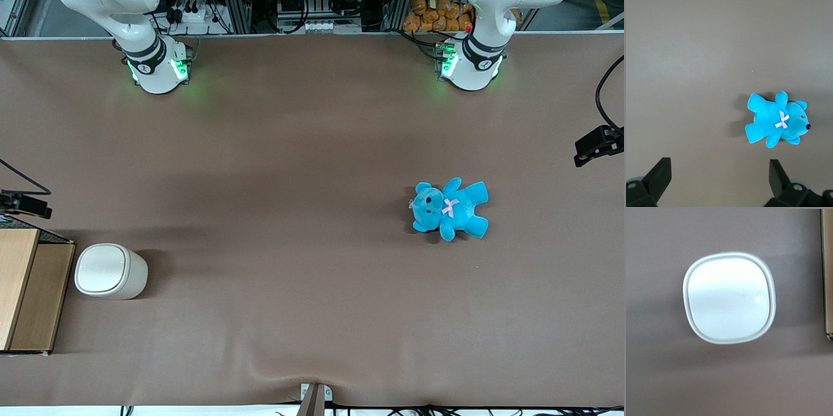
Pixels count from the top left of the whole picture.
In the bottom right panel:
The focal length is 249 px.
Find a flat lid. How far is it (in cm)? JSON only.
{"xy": [729, 298], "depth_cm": 35.7}
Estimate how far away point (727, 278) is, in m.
0.351
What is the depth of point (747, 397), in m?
0.544
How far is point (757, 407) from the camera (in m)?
0.550
